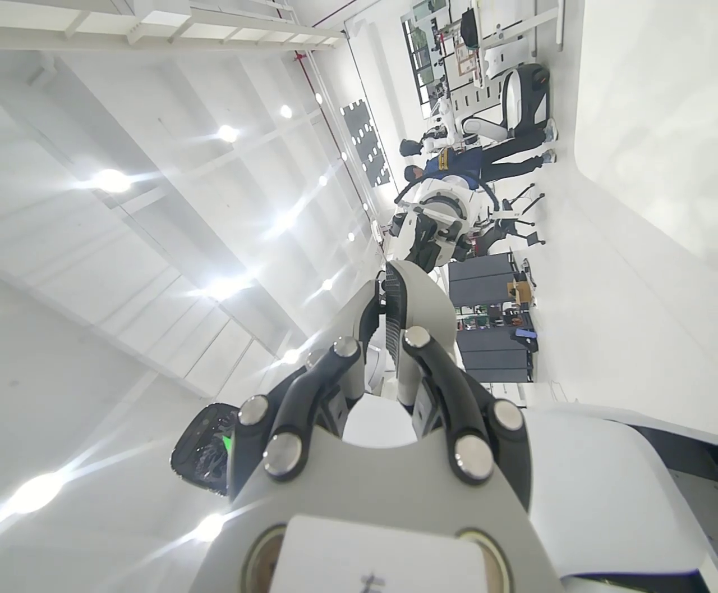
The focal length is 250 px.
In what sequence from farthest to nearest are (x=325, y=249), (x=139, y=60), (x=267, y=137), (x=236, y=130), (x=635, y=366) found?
(x=325, y=249)
(x=267, y=137)
(x=236, y=130)
(x=139, y=60)
(x=635, y=366)

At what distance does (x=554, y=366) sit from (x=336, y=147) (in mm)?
7122

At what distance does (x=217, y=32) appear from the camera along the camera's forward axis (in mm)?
4071

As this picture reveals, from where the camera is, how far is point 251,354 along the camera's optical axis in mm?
4603

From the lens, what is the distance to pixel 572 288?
2.61m

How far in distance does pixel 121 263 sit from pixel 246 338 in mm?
2054

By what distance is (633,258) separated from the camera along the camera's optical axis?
1.55m

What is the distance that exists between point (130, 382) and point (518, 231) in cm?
584.3

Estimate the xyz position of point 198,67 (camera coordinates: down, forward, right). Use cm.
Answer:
(-349.2, 415.4, -302.0)

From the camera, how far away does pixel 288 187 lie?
5506 millimetres

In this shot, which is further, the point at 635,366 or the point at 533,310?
the point at 533,310

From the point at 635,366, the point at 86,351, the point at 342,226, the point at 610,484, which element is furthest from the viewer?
the point at 342,226

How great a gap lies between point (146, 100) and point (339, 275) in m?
4.56

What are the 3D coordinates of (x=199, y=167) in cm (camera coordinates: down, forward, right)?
(-177.8, 404.3, -292.5)

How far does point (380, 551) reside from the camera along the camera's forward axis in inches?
1.76

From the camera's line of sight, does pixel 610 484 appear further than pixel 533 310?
No

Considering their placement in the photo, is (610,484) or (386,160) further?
(386,160)

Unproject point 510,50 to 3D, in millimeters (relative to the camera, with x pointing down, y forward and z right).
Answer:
(-2248, 2483, 1292)

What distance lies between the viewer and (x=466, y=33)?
2.01 m

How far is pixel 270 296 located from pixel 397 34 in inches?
248.95

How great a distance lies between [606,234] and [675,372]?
0.95 m

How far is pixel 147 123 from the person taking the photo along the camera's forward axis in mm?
3555

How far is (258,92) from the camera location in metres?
5.04
